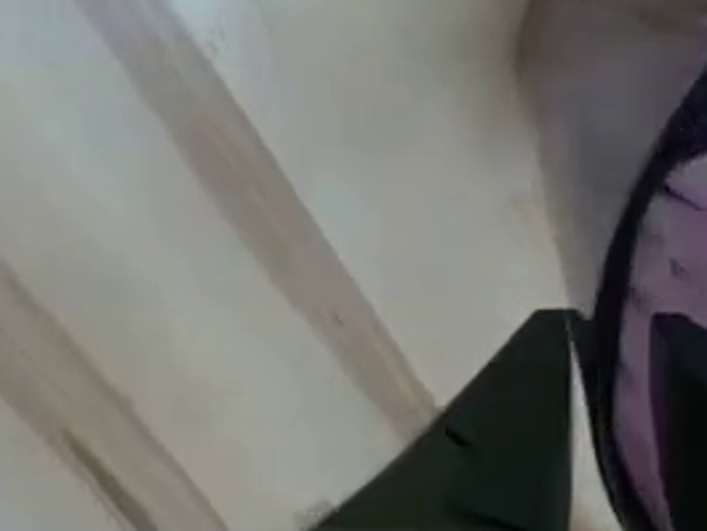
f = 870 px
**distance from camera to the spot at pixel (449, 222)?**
24.5 centimetres

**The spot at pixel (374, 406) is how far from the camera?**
26.7 centimetres

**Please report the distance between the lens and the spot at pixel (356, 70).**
23.0 centimetres

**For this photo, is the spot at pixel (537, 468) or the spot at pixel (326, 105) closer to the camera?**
the spot at pixel (537, 468)

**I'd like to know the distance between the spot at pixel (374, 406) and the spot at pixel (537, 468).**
20.1 centimetres

